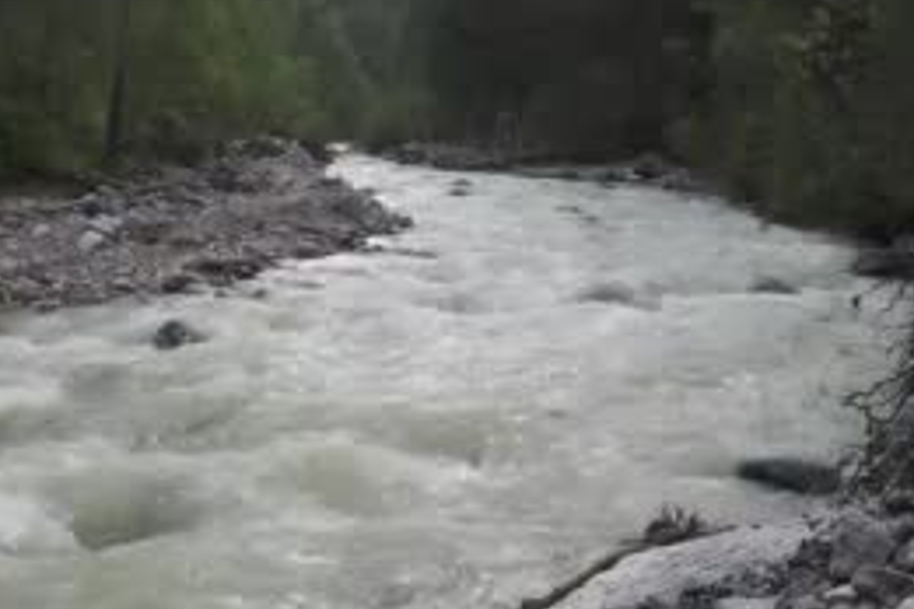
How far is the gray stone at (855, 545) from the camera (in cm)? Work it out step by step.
Opposite edges: (823, 540), (897, 540)
Actual size ≈ 17.7 cm
Apparent size = 897 − 823 = 74 px
Focal length ≈ 1420 px
Depth = focal length × actual size ÷ apparent size = 1420 × 17.7 ÷ 74 = 339.6 cm
